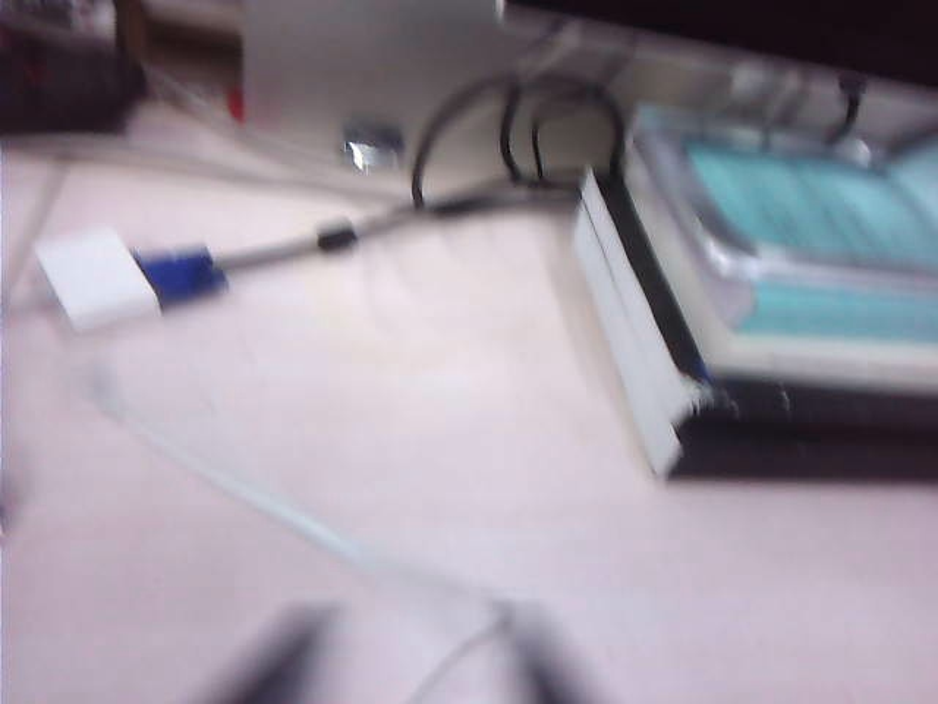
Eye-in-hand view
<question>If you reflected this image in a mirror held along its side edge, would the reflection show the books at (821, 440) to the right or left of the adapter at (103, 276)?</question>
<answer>Left.</answer>
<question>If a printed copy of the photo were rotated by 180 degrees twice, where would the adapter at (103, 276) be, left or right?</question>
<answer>Left.</answer>
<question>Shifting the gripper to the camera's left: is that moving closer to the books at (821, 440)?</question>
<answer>No.</answer>
